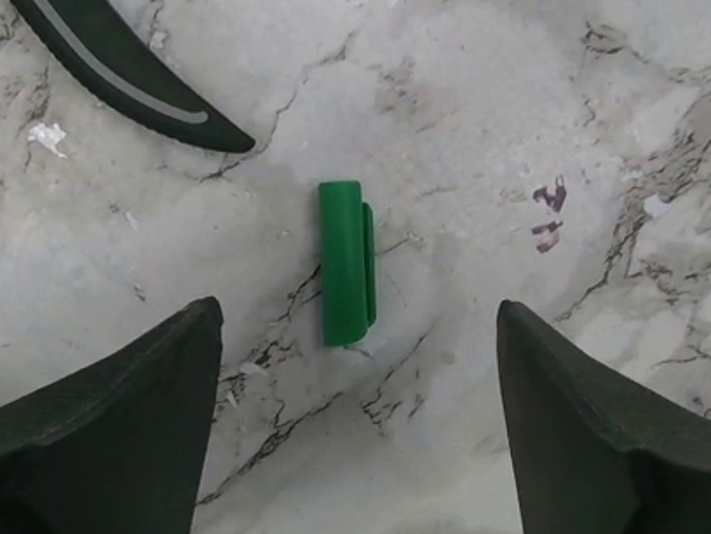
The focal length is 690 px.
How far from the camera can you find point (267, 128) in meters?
0.17

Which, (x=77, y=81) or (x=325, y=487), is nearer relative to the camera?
(x=77, y=81)

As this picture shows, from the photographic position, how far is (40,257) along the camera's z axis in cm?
17.0

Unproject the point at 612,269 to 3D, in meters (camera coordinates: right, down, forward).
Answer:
(0.076, 0.001, 0.198)

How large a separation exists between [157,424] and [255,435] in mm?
81

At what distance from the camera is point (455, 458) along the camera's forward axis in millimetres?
199

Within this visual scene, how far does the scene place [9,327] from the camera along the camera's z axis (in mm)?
172

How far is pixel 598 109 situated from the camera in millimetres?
189

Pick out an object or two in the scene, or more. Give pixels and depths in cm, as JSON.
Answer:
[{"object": "small green plastic cap", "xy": [347, 262], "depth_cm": 17.5}]

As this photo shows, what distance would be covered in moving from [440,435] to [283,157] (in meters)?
0.09

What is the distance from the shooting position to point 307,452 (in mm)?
191

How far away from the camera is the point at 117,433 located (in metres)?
0.09

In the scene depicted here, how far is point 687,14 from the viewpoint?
7.45 inches

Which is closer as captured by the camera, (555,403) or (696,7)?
(555,403)

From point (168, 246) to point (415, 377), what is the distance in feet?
0.25

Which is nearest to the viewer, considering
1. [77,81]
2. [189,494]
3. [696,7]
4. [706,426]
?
[706,426]

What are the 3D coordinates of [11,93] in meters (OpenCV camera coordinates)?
(-0.081, -0.041, 0.163)

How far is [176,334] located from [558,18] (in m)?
0.13
